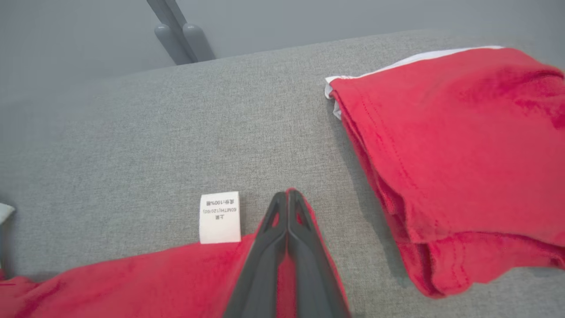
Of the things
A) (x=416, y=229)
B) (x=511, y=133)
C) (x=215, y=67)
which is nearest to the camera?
(x=416, y=229)

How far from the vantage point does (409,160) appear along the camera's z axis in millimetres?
106

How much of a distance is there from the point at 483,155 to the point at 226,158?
159 millimetres

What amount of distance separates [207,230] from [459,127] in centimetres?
15.4

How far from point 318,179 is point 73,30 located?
2.066 feet

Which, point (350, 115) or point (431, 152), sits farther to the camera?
point (350, 115)

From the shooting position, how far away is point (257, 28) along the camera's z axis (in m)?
0.440

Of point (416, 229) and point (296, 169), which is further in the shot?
point (296, 169)

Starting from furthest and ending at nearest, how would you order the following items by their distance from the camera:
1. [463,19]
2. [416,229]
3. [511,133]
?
[463,19], [511,133], [416,229]

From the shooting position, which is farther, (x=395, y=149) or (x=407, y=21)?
(x=407, y=21)

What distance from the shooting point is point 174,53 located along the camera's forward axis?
49.3 centimetres

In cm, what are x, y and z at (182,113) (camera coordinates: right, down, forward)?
(-9.0, -5.8, 19.7)

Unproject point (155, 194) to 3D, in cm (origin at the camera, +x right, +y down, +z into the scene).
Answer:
(-9.6, 1.4, 16.5)

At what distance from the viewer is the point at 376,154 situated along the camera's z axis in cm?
11.1

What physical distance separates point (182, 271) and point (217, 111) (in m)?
0.131

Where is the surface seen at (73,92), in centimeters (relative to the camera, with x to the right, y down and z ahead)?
(-23.6, -9.6, 23.8)

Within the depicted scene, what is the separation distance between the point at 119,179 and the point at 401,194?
0.202 metres

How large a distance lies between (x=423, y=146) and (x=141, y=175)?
19.6 centimetres

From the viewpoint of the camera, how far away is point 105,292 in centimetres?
13.3

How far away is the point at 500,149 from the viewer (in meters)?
0.111

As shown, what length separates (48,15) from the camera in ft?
1.310

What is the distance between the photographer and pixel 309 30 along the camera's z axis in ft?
1.438

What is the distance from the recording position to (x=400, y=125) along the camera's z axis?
11.9 cm
